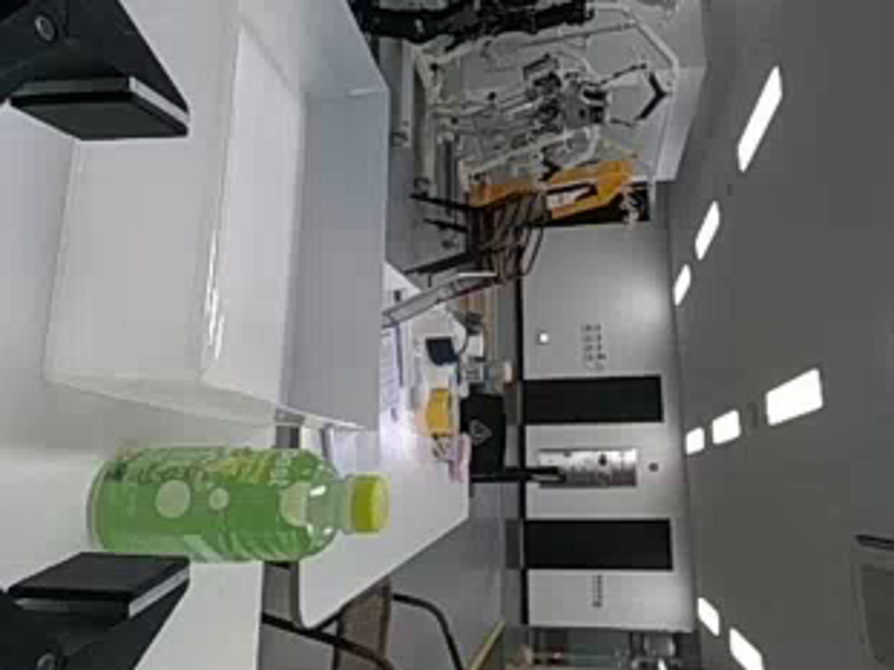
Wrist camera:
Operator: Is the bottle at pixel [205, 504] more than 10 cm in width? Write 1 for yes and 0 for no.
Robot: 0
Operator: Give me a length estimate for the bottle at pixel [205, 504]. Round it.
Robot: around 15 cm
Operator: depth of the bottle at pixel [205, 504]
Round it.
Robot: around 32 cm
